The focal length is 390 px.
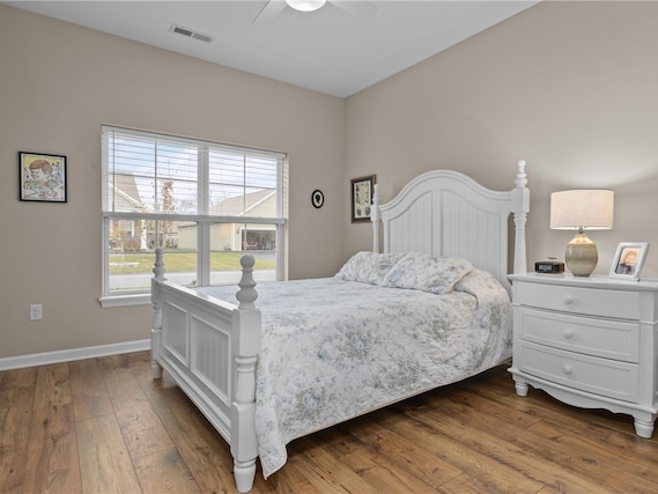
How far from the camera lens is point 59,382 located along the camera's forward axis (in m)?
2.80

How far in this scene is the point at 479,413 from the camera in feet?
7.69

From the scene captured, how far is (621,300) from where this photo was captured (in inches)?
83.2

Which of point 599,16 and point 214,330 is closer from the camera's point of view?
point 214,330

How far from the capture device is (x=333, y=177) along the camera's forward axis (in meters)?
4.91

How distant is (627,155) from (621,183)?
7.0 inches

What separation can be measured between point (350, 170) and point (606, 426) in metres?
3.56

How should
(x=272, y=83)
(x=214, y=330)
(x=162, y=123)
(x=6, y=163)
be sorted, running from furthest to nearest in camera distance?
(x=272, y=83) → (x=162, y=123) → (x=6, y=163) → (x=214, y=330)

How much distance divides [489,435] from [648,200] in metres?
1.75

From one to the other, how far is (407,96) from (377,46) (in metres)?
0.66

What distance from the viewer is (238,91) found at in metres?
4.16

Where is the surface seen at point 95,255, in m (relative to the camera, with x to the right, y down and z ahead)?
(-2.03, 0.07, 3.42)

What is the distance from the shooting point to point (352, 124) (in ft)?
16.0

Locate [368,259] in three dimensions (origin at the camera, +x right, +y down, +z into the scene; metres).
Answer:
(0.35, 0.11, 3.54)

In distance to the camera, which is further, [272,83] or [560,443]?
[272,83]

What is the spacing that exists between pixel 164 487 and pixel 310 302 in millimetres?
1123

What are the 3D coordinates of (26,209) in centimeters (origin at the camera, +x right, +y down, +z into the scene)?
(-241, -29, 313)

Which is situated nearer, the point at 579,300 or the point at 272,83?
the point at 579,300

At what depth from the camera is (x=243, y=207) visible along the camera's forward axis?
4298 millimetres

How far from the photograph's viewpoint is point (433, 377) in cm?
238

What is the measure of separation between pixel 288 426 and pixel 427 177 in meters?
2.64

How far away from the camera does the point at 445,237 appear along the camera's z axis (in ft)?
11.5

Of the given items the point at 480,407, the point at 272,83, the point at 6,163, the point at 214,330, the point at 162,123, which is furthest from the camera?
the point at 272,83
